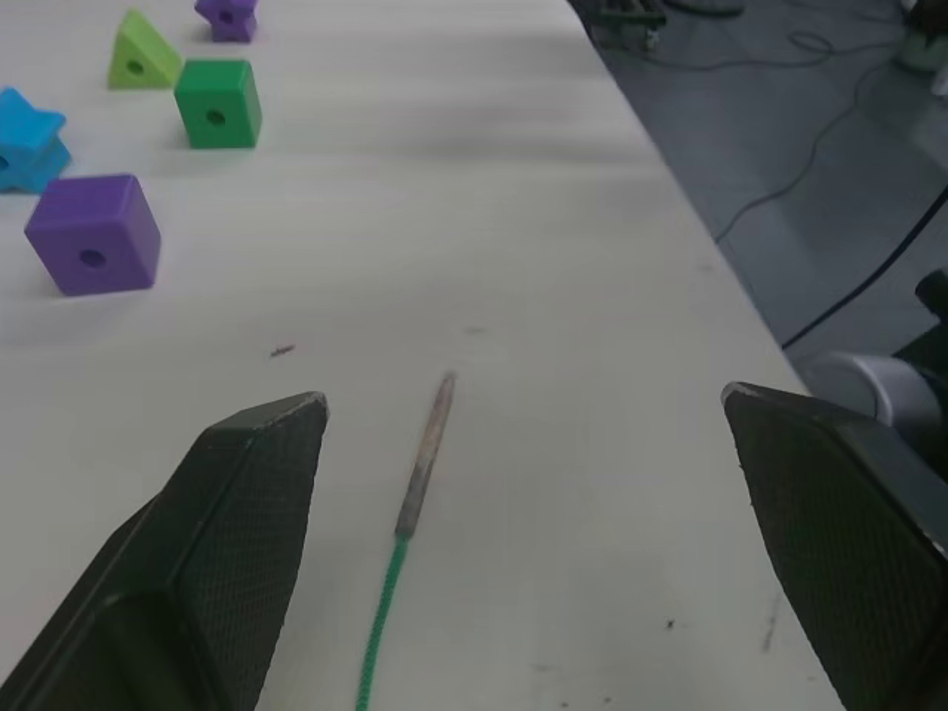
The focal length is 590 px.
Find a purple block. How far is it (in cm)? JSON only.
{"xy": [94, 233], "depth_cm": 18.1}
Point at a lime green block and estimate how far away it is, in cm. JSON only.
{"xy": [145, 62], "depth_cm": 28.9}
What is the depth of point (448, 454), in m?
0.160
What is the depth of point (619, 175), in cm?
26.6
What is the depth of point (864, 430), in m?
0.072
